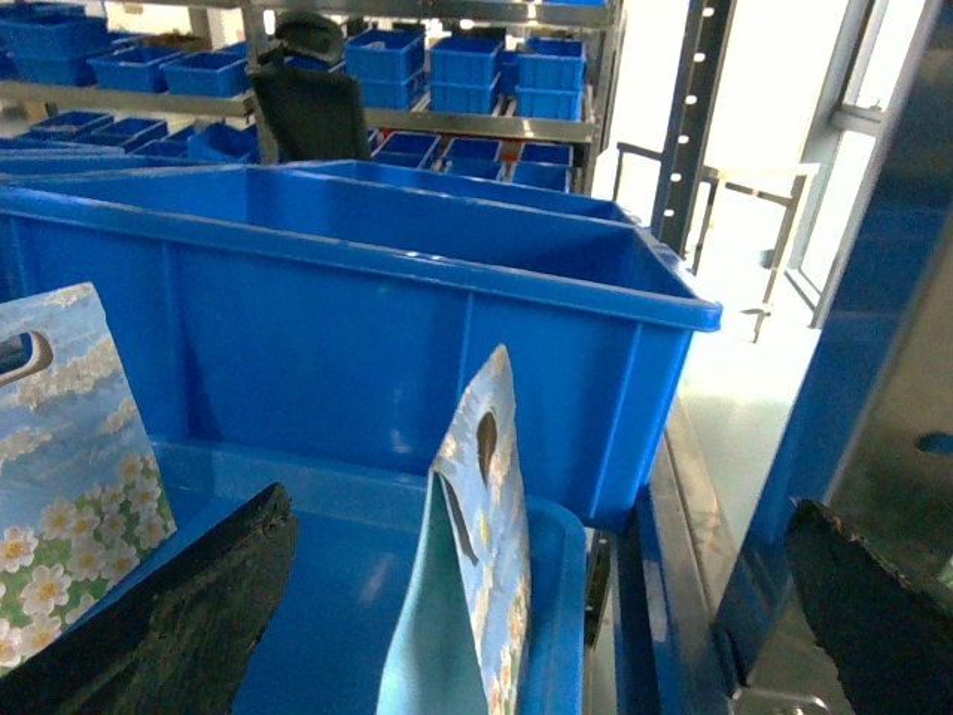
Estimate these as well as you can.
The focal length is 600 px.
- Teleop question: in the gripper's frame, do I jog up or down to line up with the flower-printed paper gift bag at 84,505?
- down
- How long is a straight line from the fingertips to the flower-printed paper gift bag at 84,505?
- approximately 29.7 centimeters
